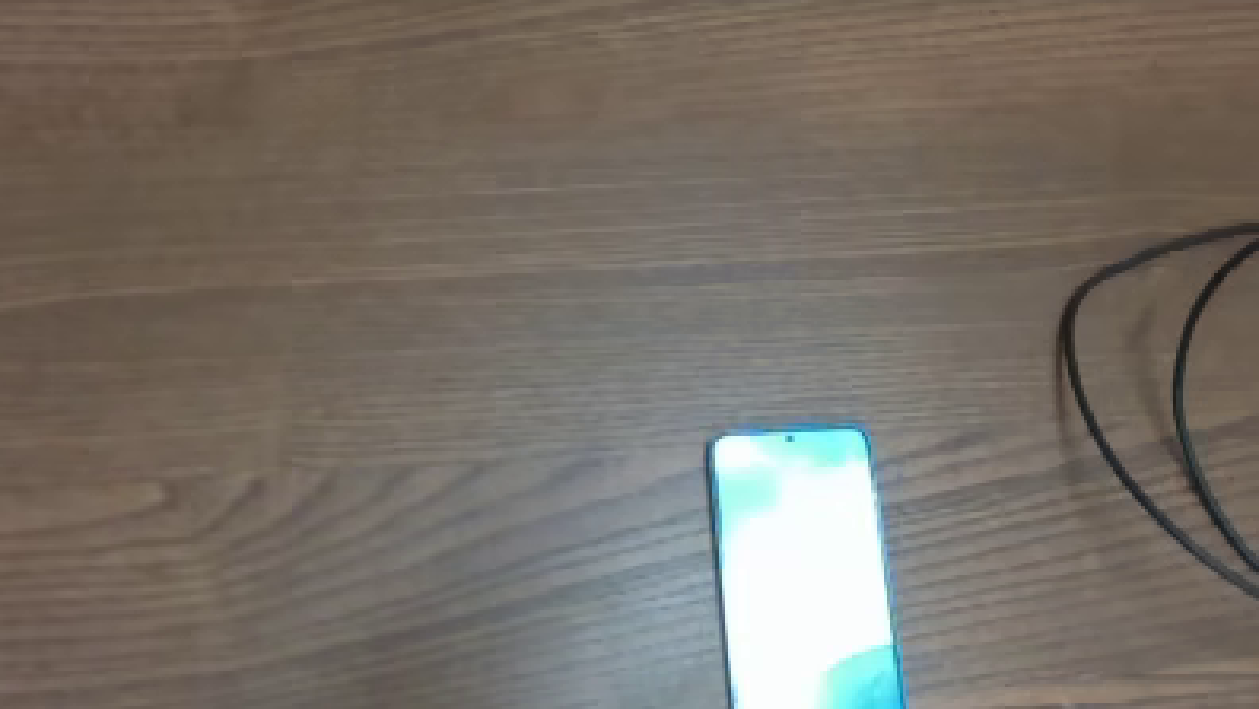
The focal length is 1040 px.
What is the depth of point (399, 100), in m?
0.50
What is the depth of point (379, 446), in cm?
45.5
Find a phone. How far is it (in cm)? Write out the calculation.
Position in the image: (815, 672)
Opposite edges: (721, 617), (889, 600)
Size in the image = √((889 − 721)² + (617 − 600)²) = 169 px
Physical size ≈ 7.6 cm
Depth = focal length × physical size ÷ size in the image = 1040 × 7.6 ÷ 169 = 46.8 cm
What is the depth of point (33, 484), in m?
0.43
